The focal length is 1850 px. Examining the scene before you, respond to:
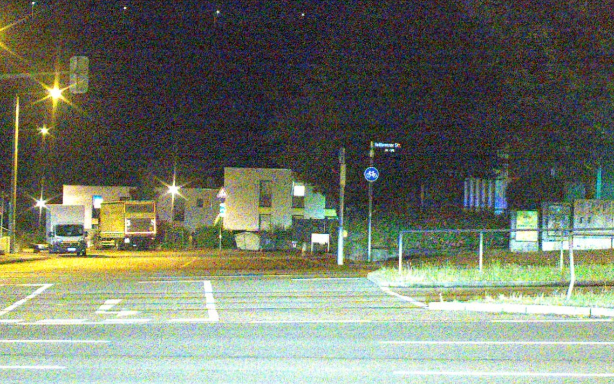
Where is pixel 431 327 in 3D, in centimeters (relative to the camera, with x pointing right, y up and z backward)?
(150, -162, -2230)

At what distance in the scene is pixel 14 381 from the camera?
628 inches

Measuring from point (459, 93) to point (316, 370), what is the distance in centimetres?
4082

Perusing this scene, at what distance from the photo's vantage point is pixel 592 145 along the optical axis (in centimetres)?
5154

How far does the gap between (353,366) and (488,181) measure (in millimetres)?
52481

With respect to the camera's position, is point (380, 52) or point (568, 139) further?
point (380, 52)

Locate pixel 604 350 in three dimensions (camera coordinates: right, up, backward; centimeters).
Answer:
(311, -165, -1933)

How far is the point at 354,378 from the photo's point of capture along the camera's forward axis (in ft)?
54.0

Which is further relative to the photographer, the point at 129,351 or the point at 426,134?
the point at 426,134

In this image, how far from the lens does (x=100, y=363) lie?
17858mm

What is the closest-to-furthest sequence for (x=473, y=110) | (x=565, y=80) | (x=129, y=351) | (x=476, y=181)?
(x=129, y=351) < (x=565, y=80) < (x=473, y=110) < (x=476, y=181)

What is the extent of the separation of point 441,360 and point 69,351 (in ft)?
12.7

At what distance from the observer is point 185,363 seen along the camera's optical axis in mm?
17949

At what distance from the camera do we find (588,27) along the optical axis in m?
52.1

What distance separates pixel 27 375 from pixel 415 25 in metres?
43.3

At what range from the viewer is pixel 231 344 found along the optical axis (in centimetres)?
1998

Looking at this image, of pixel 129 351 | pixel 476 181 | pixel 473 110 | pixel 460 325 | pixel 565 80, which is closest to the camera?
pixel 129 351

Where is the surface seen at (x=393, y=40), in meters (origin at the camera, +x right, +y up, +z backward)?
(2.75, 4.78, -58.89)

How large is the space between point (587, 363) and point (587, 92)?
33.1 metres

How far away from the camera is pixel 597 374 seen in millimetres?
17038

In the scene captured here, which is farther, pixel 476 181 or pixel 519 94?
pixel 476 181

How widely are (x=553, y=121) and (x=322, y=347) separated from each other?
3536cm

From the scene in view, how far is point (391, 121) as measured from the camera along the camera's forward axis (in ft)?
190
